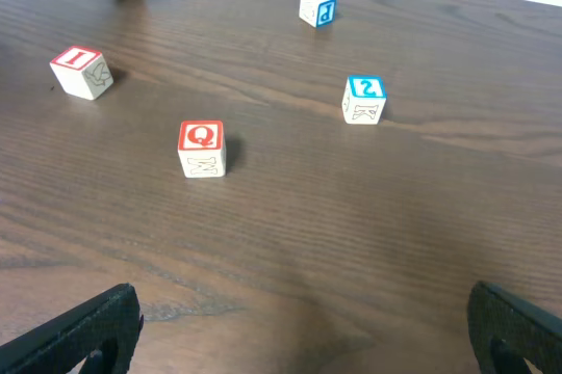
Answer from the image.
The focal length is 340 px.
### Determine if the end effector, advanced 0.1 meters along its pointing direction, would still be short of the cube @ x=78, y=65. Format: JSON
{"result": true}

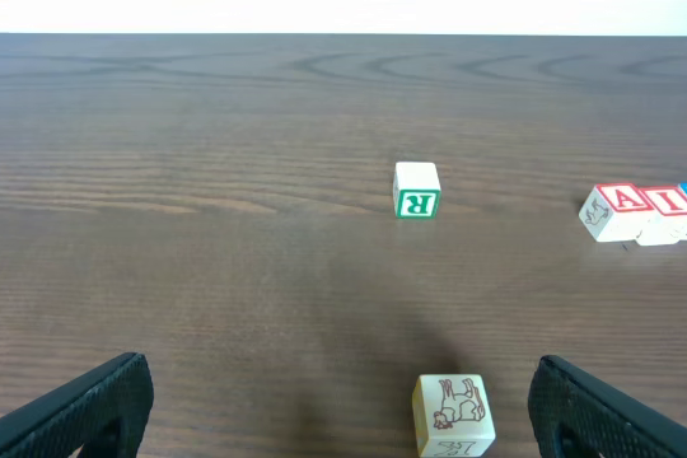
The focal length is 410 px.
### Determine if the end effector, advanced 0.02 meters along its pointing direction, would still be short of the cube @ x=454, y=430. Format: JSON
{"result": true}

